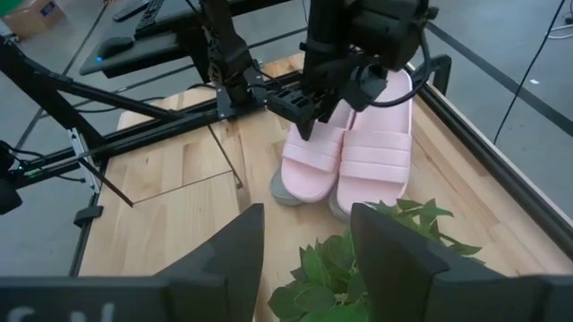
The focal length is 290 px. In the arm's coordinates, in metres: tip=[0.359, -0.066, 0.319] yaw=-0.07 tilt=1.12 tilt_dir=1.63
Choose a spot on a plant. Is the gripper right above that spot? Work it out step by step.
Plant: pixel (325, 295)
Spot straight below the gripper: below the picture
Gap right in the picture: about -0.025 m
Gap up in the picture: about 0.040 m
Picture right, in the arm's axes = (cos(yaw), sin(yaw)) = (cos(-0.07), sin(-0.07)) = (0.998, -0.070)
Picture up, in the arm's axes = (-sin(yaw), cos(yaw)) = (0.070, 0.998)
Move = gap right * picture right + gap up * picture up = -0.025 * (0.998, -0.070) + 0.040 * (0.070, 0.998) = (-0.022, 0.042) m
New position = tip + move = (0.359, -0.066) + (-0.022, 0.042) = (0.337, -0.024) m
Distance to move = sqrt((-0.022)^2 + 0.042^2) = 0.047 m
Lined up (within 0.02 m)? 0.047 >= 0.02, so no
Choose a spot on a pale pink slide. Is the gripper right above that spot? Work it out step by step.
Pale pink slide: pixel (311, 156)
Spot straight below the gripper: below the picture
Gap right in the picture: about -0.030 m
Gap up in the picture: about 0.256 m
Picture right, in the arm's axes = (cos(yaw), sin(yaw)) = (cos(-0.07), sin(-0.07)) = (0.998, -0.070)
Picture up, in the arm's axes = (-sin(yaw), cos(yaw)) = (0.070, 0.998)
Move = gap right * picture right + gap up * picture up = -0.030 * (0.998, -0.070) + 0.256 * (0.070, 0.998) = (-0.012, 0.258) m
New position = tip + move = (0.359, -0.066) + (-0.012, 0.258) = (0.347, 0.192) m
Distance to move = sqrt((-0.012)^2 + 0.258^2) = 0.258 m
Lined up (within 0.02 m)? 0.258 >= 0.02, so no
